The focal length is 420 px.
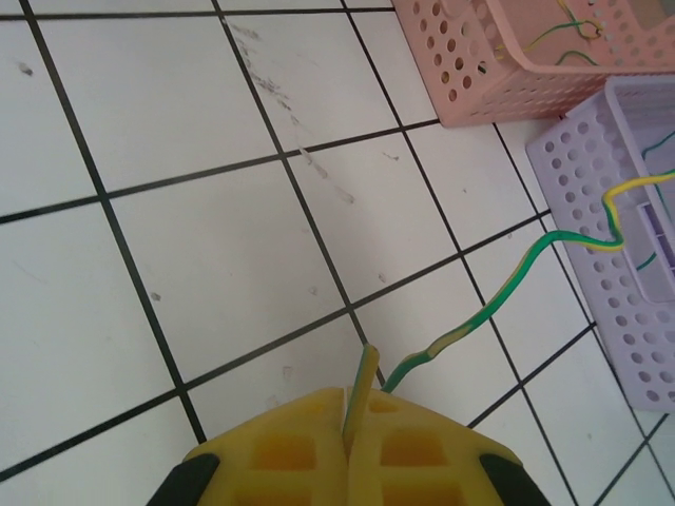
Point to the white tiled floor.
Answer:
(159,264)

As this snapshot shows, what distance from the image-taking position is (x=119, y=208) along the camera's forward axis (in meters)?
0.20

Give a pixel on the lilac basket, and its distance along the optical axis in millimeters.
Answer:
(622, 348), 324 millimeters

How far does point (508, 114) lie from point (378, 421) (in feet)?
1.05

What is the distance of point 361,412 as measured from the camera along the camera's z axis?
76 mm

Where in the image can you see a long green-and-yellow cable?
(514,276)

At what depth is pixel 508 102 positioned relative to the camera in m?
0.30

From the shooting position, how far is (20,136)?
7.51 inches

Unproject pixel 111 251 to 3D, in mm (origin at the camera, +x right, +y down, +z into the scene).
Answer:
(-107, -3, 195)

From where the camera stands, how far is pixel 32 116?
195 millimetres

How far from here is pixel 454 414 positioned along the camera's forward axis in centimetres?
25.7

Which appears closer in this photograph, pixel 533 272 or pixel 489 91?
pixel 489 91

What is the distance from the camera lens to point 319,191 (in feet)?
0.84

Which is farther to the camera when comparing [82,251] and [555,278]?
[555,278]

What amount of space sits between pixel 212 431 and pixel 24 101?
0.18 m

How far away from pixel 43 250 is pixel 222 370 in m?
0.10

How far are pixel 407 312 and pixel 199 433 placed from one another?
0.14 m

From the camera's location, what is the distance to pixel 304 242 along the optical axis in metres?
0.24

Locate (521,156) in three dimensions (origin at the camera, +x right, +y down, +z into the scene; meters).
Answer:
(0.158, -0.087, 0.355)

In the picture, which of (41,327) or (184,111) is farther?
(184,111)
